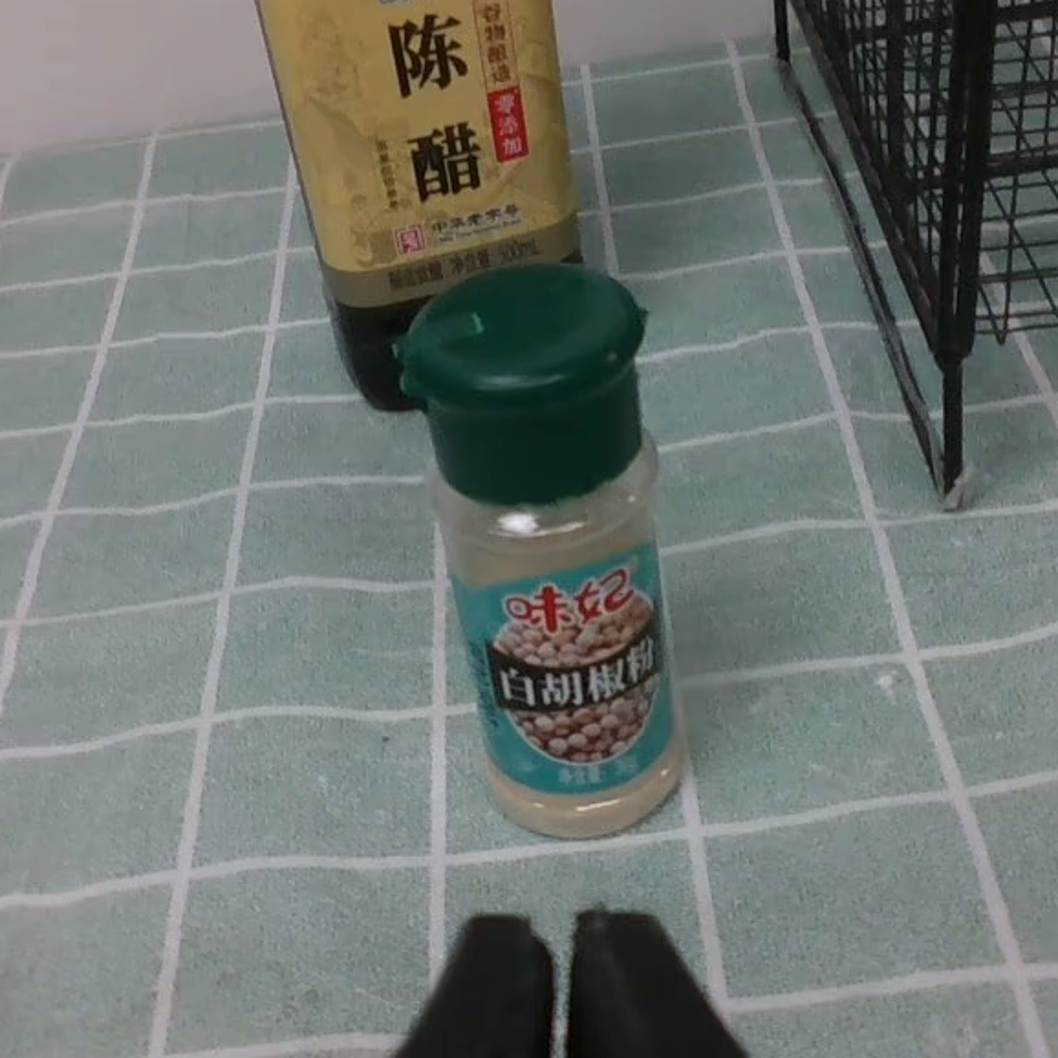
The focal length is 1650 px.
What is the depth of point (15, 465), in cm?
42.2
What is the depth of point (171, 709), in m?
0.347
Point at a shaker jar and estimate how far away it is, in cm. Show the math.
Position in the image: (559, 570)
Edge pixels: (446, 560), (656, 542)
Size in pixels = √((656 - 446)² + (560 - 542)²) = 211 px
Actual size ≈ 3.5 cm
Distance from the camera = focal length × actual size / size in pixels = 1650 × 3.5 / 211 = 27.4 cm
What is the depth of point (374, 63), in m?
0.360
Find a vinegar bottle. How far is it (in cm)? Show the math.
Position in the image: (425, 130)
Edge pixels: (299, 183), (567, 125)
Size in pixels = √((567 - 299)² + (183 - 125)²) = 274 px
Actual size ≈ 6.4 cm
Distance from the camera = focal length × actual size / size in pixels = 1650 × 6.4 / 274 = 38.5 cm
